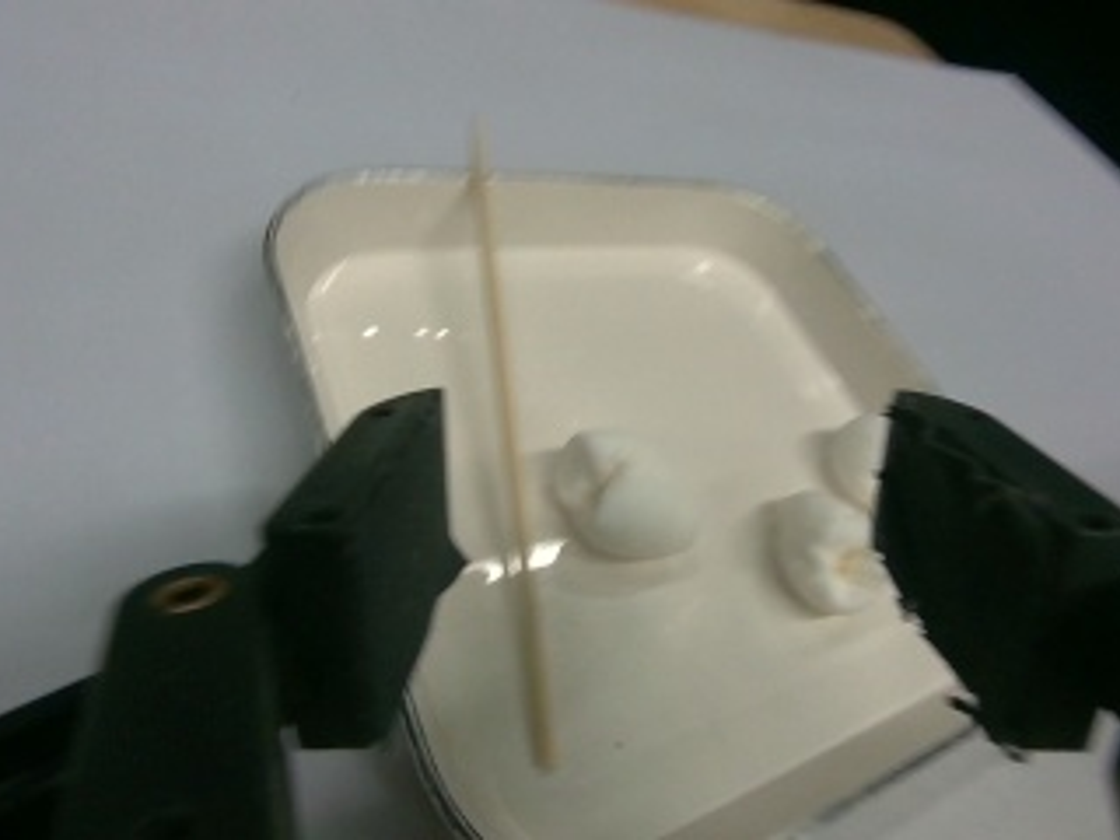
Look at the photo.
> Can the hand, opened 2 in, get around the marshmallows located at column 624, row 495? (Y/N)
Y.
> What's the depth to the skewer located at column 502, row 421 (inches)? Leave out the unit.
6.4
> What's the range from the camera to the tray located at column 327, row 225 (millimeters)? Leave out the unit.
164
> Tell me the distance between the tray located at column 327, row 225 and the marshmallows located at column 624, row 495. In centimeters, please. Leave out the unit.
8.7
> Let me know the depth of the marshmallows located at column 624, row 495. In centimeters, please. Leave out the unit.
14.5
